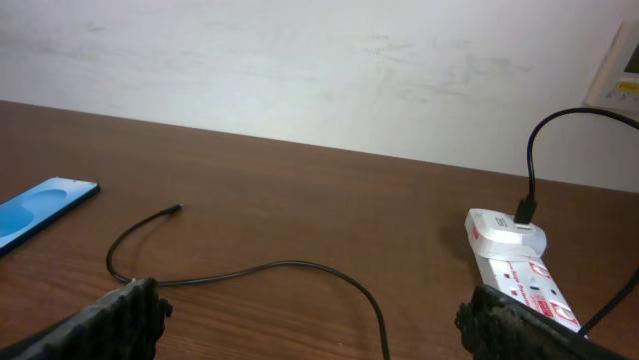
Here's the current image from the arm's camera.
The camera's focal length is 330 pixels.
Would a coin placed midway between the white adapter at (506, 243) and the phone at (36, 208) be on the right of the phone at (36, 208) in the photo?
Yes.
Imagine a barrier running down the left edge of the frame. Which would be nearer to it sideways, the phone at (36, 208) or the white adapter at (506, 243)?
The phone.
